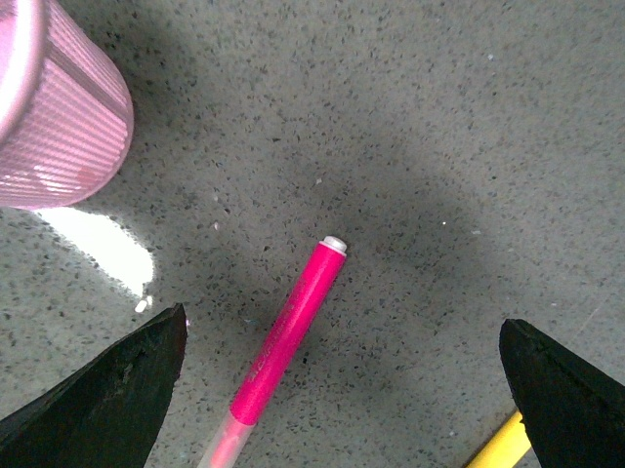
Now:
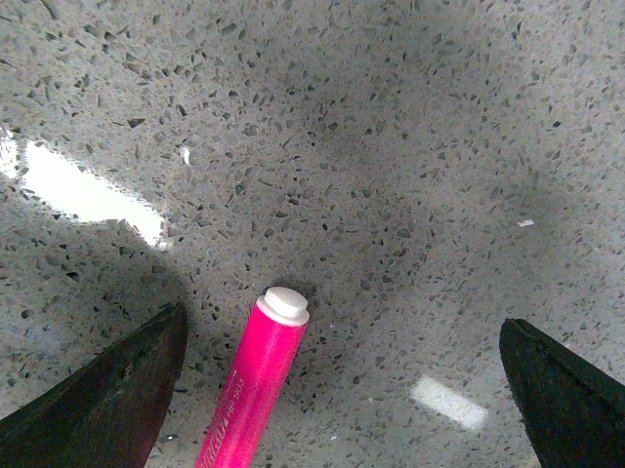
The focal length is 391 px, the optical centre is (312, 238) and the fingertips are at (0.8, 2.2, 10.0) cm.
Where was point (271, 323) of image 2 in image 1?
[328, 249]
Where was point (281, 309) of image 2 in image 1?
[334, 243]
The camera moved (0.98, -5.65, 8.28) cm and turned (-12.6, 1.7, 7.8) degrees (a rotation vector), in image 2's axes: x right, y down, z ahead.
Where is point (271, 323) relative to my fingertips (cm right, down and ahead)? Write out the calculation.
In image 1: (328, 249)
Lens distortion: small
With the camera's turn undone = (328, 249) rotated by (12.6, -1.7, -7.8) degrees = (312, 161)
Parallax in y = 161 - 323 = -162 px
Pixels from centre = 161 - 238 = -77 px
Depth = (focal length * move down - pixels from centre * move ahead) / parallax = (391 * (-5.65) - (-77) * 8.28) / (-162) = (-2209.15 - (-637.56)) / (-162) = -1571.59 / (-162) = 9.7 cm
Right of the camera = (x - centre x) * depth / focal length = (271 - 312) * 9.7 / 391 = -1.0 cm
Down from the camera = (y - centre y) * depth / focal length = (323 - 238) * 9.7 / 391 = 2.1 cm
Offset = (right, down, depth) - fingertips = (-1.0, 2.1, 9.7) - (0.8, 2.2, 10.0) = (-1.8, -0.1, -0.3) cm
Between the fingers? yes
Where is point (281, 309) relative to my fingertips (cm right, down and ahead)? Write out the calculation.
In image 1: (334, 243)
Lens distortion: small
With the camera's turn undone = (334, 243) rotated by (12.6, -1.7, -7.8) degrees = (317, 154)
Parallax in y = 154 - 309 = -155 px
Pixels from centre = 154 - 238 = -84 px
Depth = (focal length * move down - pixels from centre * move ahead) / parallax = (391 * (-5.65) - (-84) * 8.28) / (-155) = (-2209.15 - (-695.52)) / (-155) = -1513.63 / (-155) = 9.8 cm
Right of the camera = (x - centre x) * depth / focal length = (281 - 312) * 9.8 / 391 = -0.8 cm
Down from the camera = (y - centre y) * depth / focal length = (309 - 238) * 9.8 / 391 = 1.8 cm
Offset = (right, down, depth) - fingertips = (-0.8, 1.8, 9.8) - (0.8, 2.2, 10.0) = (-1.6, -0.4, -0.2) cm
Between the fingers? yes
